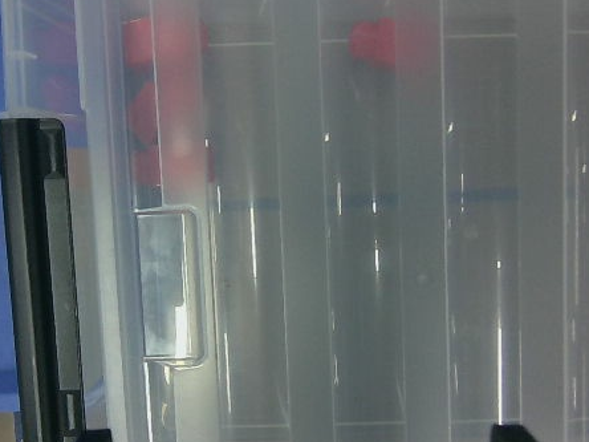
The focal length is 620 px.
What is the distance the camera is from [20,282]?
305mm

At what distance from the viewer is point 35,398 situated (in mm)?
311

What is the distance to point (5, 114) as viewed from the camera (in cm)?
30.6

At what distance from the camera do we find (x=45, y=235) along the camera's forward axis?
0.309m

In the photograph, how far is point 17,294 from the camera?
30.6cm

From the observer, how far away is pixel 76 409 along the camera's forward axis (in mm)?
319

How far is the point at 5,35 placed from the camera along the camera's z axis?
307 mm

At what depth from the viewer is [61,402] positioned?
316 millimetres

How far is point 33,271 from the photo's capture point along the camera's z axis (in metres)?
0.306
